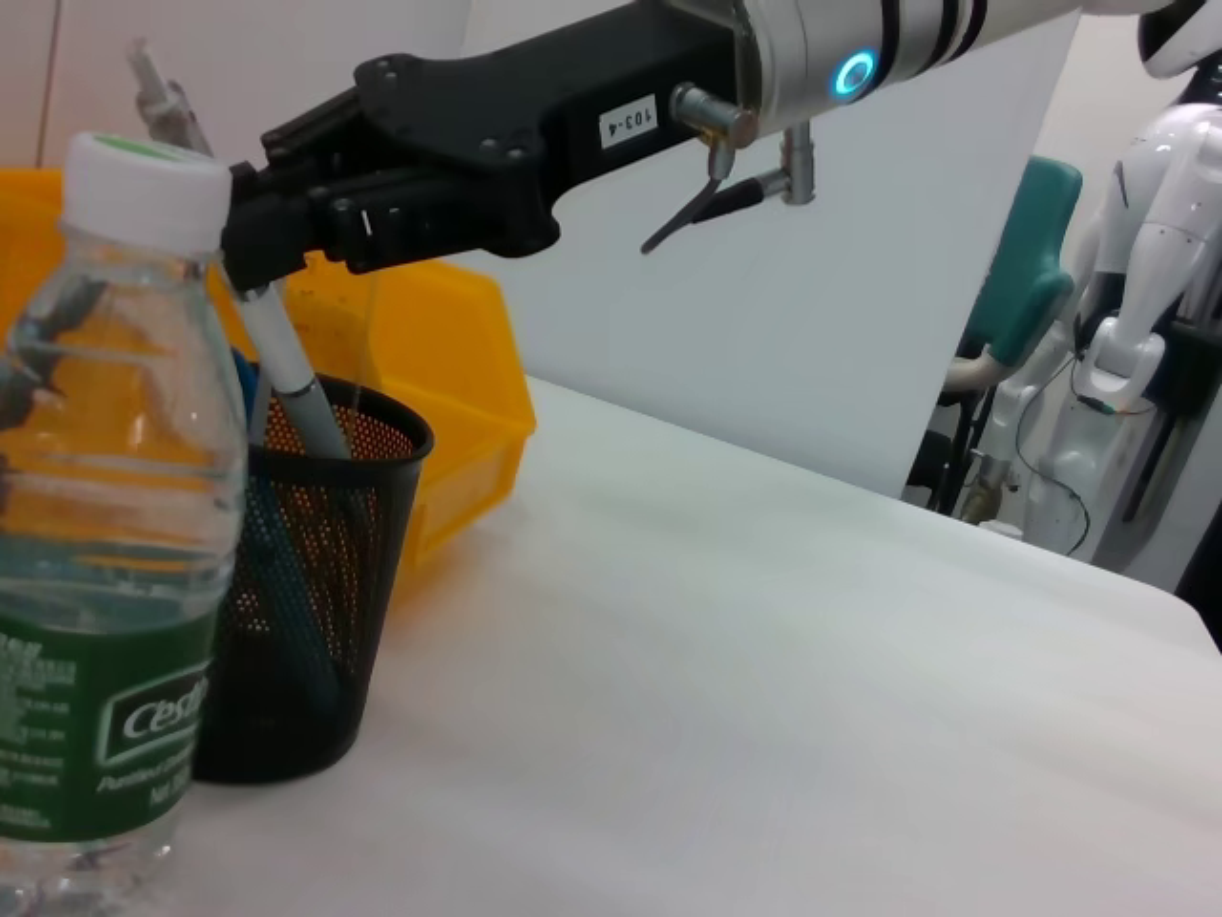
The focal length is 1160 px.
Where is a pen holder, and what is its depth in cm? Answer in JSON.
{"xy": [302, 612], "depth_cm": 32.7}
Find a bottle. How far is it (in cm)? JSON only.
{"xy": [121, 402], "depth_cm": 23.6}
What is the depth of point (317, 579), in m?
0.33
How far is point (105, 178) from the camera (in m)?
0.23
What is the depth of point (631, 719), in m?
0.43
